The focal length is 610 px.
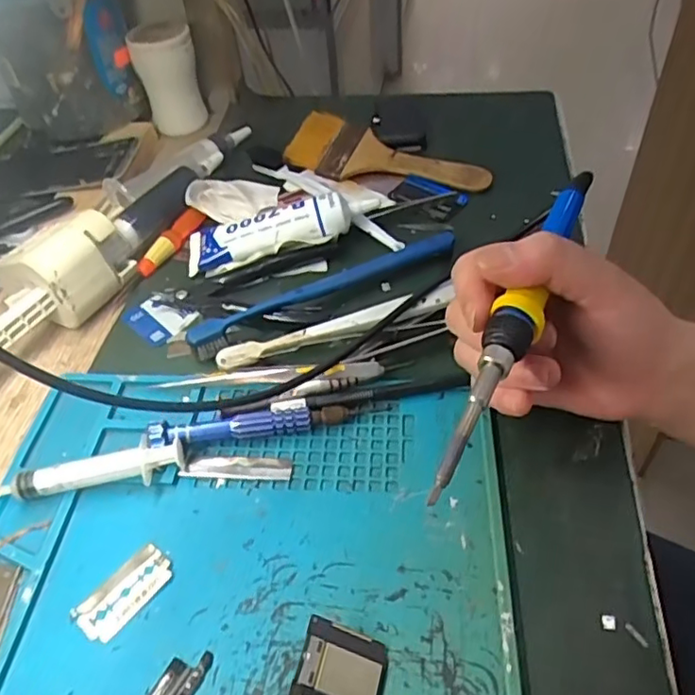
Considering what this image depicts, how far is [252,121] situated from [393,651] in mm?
490

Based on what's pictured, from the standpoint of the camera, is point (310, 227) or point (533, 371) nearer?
point (533, 371)

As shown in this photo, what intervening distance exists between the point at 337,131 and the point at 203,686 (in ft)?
1.294

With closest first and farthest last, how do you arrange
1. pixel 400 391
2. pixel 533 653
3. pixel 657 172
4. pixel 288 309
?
pixel 533 653 → pixel 400 391 → pixel 288 309 → pixel 657 172

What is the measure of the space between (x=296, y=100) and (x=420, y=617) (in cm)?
48.0

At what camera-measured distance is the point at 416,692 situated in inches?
9.21

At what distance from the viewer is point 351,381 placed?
329 mm

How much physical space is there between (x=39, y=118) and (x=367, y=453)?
16.42 inches

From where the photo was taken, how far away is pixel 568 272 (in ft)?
0.830

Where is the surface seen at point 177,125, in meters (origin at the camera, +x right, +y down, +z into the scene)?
(-0.153, -0.201, 0.550)

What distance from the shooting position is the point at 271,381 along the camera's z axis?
332 mm

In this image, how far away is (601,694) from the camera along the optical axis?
0.752 feet

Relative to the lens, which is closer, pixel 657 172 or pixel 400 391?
pixel 400 391

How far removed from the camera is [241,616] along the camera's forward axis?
259 mm

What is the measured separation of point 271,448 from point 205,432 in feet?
0.113

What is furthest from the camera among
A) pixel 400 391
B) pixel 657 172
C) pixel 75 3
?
pixel 657 172

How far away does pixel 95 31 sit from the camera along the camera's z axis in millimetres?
481

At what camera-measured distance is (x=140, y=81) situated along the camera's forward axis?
527mm

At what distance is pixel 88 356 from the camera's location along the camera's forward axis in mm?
374

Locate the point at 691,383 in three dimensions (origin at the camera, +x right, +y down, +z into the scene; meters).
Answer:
(0.162, 0.017, 0.286)

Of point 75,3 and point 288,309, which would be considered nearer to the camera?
point 288,309

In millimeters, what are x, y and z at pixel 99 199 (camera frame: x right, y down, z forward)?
(-187, -111, 458)

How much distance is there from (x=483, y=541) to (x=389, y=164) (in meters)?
0.302
